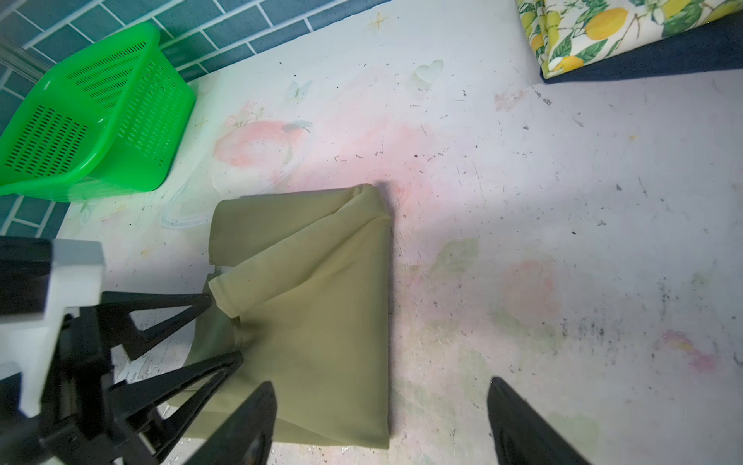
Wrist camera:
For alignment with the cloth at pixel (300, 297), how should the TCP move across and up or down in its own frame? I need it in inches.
3 inches left; 3 inches down
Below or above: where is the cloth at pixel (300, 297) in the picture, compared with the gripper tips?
above
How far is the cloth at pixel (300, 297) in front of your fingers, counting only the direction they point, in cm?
~14 centimetres
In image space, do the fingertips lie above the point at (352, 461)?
yes
